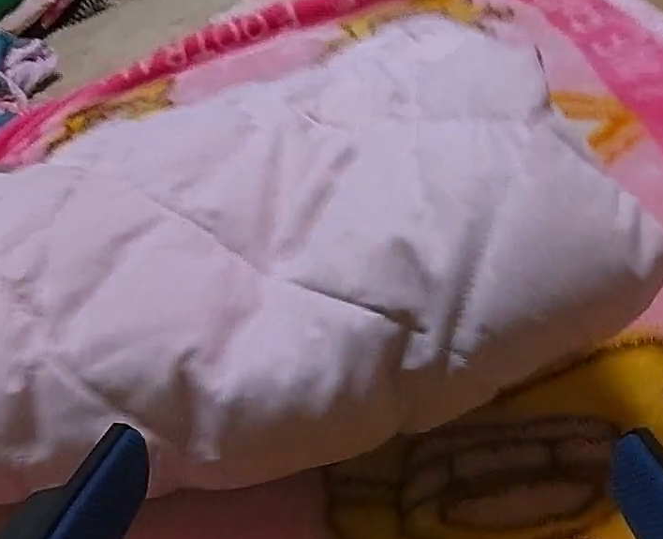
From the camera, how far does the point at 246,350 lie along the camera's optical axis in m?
0.175

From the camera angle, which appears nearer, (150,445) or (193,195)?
(150,445)

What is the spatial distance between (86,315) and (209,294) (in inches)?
2.10

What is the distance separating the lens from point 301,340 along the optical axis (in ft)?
0.557

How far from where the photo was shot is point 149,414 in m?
0.184

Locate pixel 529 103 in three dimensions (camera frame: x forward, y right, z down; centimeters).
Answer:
(17.8, 6.5, -5.6)

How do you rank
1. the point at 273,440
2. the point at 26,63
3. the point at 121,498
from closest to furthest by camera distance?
the point at 121,498, the point at 273,440, the point at 26,63

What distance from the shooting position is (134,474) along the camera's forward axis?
4.36 inches

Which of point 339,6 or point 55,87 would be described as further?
point 55,87

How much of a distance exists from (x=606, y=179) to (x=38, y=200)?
0.268 metres

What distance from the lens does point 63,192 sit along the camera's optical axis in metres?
0.273

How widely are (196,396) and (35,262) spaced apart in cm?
11.5

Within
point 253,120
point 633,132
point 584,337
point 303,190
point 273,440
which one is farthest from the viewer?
point 633,132

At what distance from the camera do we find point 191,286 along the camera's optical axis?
19.8 cm

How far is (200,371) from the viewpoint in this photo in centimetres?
17.6

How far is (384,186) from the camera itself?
0.183 metres

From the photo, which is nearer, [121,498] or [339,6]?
[121,498]

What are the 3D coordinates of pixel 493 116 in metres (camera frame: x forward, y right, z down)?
(0.182, 0.054, -0.051)

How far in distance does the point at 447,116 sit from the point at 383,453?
13.5 cm

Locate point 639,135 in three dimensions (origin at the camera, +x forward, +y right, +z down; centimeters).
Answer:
(33.5, 20.3, -9.0)

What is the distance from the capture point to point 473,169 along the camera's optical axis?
0.549 ft

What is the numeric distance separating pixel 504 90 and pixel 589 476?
14.5 cm
